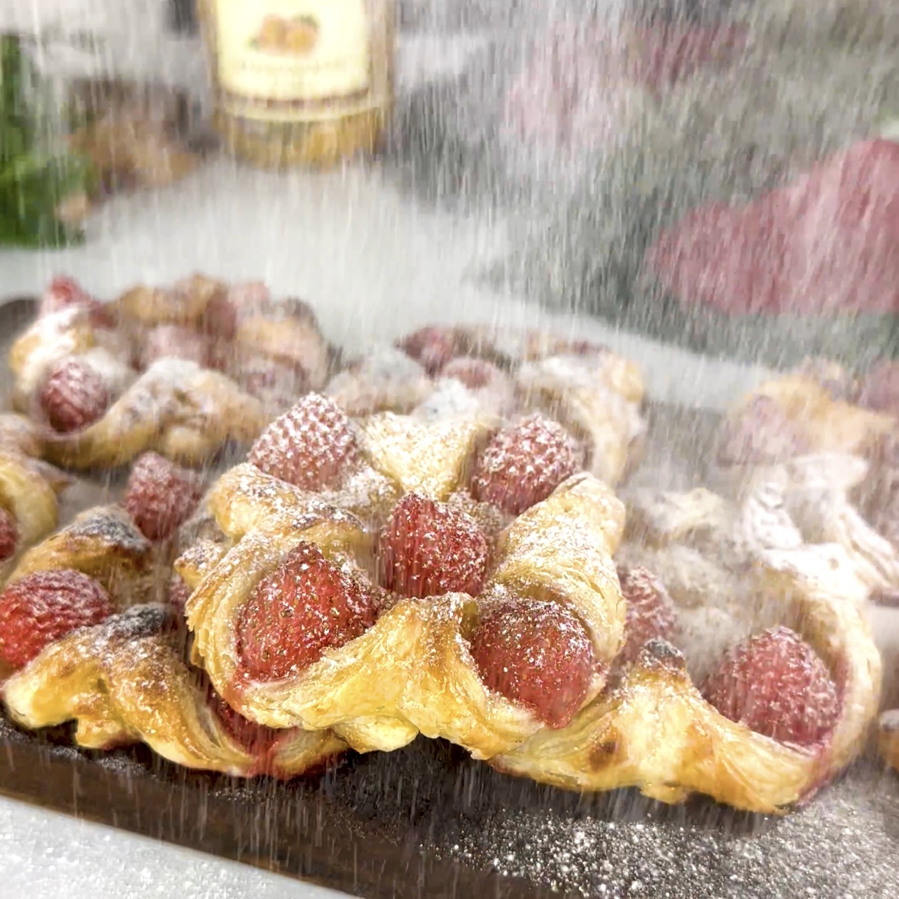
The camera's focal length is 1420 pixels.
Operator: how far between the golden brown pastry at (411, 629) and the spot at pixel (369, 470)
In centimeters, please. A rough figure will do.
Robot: 7
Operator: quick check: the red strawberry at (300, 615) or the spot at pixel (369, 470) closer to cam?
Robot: red strawberry at (300, 615)
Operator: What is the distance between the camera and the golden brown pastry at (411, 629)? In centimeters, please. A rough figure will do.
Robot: 30
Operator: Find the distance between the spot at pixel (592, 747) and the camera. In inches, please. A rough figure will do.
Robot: 12
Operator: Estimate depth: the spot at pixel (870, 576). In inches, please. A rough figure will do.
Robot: 14
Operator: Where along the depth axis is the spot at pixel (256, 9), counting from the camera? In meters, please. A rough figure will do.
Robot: 0.45
